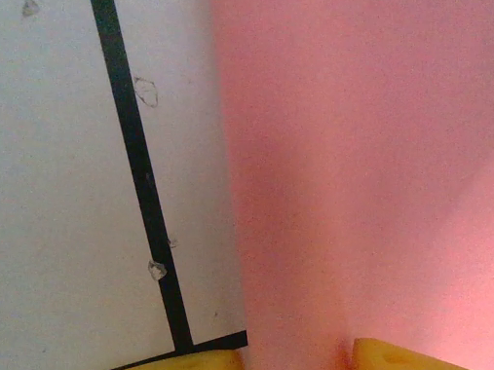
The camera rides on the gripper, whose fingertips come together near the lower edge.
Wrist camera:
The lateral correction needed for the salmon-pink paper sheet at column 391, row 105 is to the right.
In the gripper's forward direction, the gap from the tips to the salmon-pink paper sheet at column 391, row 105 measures 0.022 meters.
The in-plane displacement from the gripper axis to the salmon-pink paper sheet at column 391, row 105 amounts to 0.024 meters to the right and 0.056 meters up.
